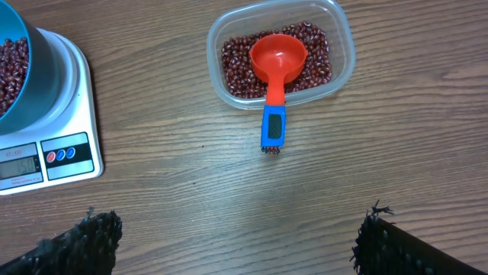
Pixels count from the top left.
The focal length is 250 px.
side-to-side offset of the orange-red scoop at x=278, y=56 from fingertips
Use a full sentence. Compared with the fingertips, the orange-red scoop at x=278, y=56 sits off to the side by 4.5 cm right.
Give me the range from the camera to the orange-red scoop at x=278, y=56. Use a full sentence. In camera coordinates, the orange-red scoop at x=278, y=56 has a depth of 31.7 cm.
